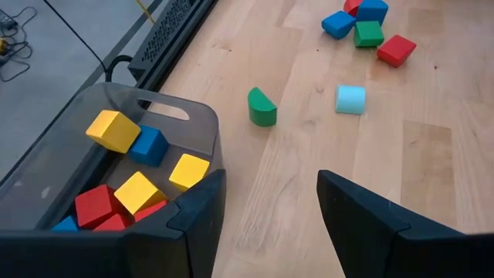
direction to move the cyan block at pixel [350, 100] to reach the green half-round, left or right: left
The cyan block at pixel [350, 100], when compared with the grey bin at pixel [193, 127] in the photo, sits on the right.
